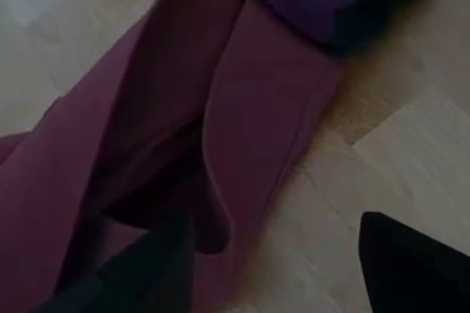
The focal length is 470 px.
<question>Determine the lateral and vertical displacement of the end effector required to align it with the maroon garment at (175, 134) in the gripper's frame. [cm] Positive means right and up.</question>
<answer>-3.1, 0.1</answer>
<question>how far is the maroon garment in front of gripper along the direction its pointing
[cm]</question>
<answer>6.4</answer>
